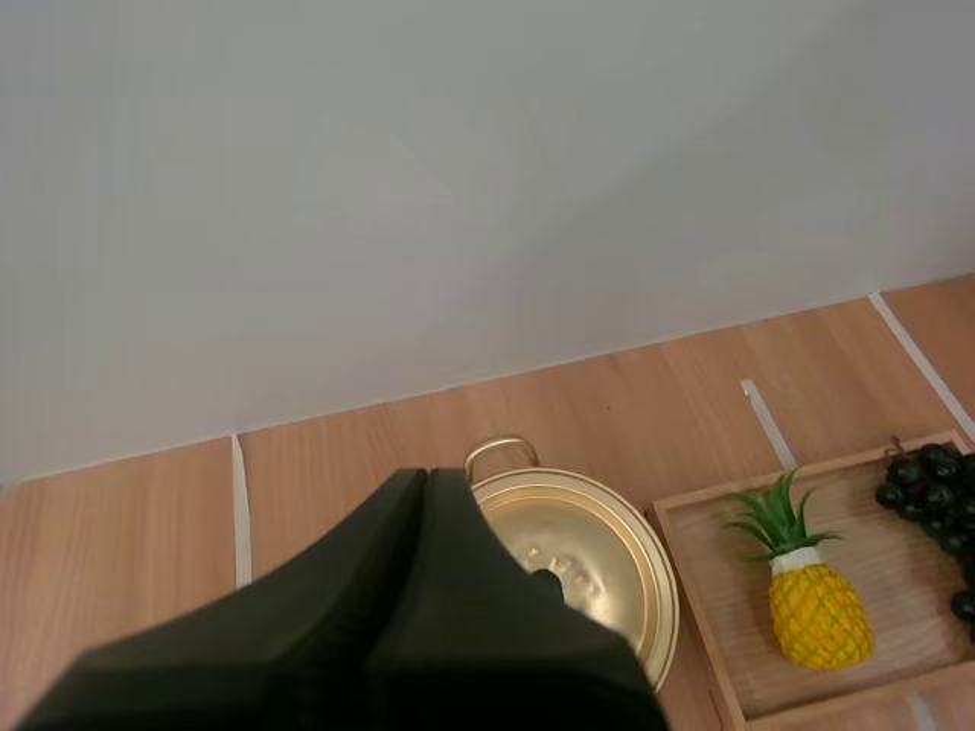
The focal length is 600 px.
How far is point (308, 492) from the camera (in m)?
0.49
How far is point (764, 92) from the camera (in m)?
0.33
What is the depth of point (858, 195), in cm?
43.5
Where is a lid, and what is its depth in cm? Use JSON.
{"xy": [559, 521], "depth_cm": 40.1}
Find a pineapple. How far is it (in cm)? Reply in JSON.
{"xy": [820, 623], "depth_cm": 37.0}
